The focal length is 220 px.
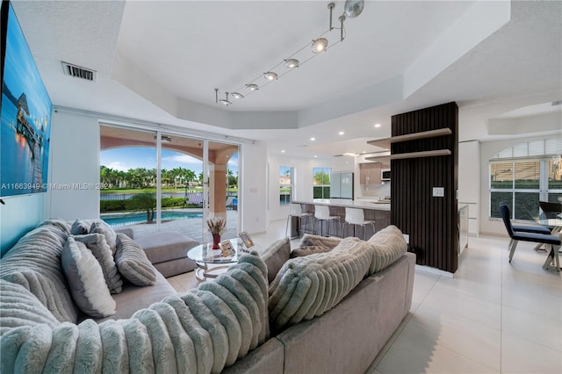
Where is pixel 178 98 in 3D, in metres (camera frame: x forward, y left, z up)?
(3.80, 1.79, 1.55)

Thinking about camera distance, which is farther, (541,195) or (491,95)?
(541,195)

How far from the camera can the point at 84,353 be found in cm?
58

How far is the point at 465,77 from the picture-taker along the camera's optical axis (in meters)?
2.35

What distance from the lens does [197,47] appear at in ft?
7.82

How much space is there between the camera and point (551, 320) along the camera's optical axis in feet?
7.02

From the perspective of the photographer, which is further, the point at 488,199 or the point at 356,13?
the point at 488,199

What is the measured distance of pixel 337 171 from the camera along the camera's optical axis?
8500 mm

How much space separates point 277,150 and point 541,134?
248 inches

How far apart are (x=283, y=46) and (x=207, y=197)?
11.9 feet

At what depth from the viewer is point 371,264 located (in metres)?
1.55

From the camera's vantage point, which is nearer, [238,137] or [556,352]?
[556,352]

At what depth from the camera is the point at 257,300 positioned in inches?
34.8

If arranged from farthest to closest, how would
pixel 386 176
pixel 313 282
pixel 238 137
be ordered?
pixel 386 176
pixel 238 137
pixel 313 282

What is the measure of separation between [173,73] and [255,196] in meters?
3.52

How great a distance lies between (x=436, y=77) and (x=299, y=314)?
2.77 metres

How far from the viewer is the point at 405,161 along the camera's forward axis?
3.58 meters

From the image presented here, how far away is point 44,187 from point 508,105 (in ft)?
20.2

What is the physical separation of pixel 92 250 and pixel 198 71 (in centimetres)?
240

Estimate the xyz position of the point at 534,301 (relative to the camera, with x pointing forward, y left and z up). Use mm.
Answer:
(2467, -2886, -1306)

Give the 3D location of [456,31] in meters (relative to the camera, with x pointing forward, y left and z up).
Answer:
(2.02, -1.63, 1.45)

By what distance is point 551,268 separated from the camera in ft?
10.9

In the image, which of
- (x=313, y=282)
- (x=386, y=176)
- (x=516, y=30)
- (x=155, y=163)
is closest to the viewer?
(x=313, y=282)
